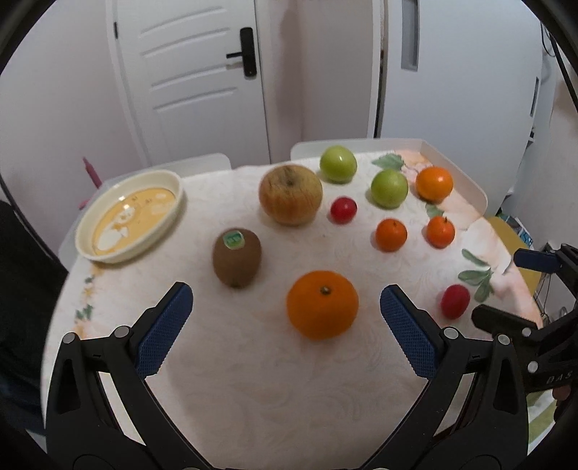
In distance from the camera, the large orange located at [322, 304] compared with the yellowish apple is closer.
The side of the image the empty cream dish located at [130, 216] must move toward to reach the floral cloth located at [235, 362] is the right.
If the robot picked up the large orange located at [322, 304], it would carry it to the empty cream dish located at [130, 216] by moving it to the left in the frame.
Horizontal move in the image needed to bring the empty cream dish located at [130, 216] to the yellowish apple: right.
